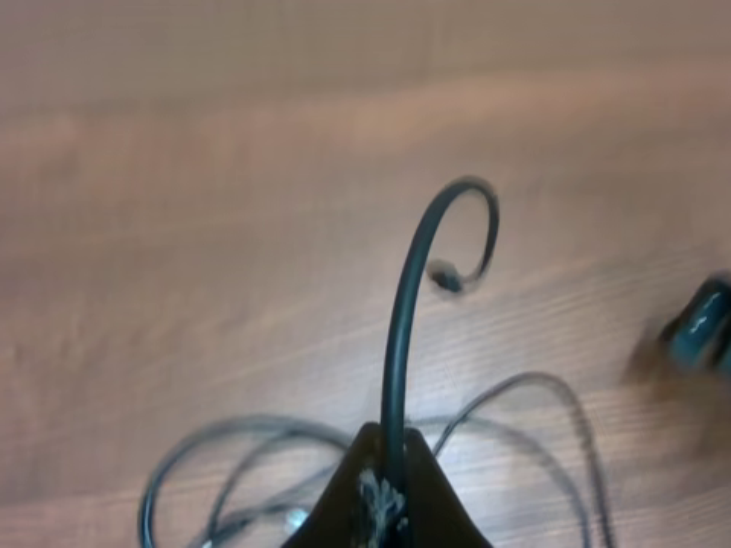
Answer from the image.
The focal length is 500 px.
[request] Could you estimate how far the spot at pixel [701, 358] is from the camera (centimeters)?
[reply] 32.9 cm
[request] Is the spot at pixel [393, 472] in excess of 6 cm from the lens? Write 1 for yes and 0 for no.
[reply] 1
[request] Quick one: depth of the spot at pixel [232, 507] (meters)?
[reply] 0.364 m
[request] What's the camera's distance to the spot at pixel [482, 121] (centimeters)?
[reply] 52.8 cm
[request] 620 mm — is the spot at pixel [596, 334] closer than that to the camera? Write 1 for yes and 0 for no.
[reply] 1
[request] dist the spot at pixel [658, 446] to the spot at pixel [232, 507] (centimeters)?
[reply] 33.3 cm
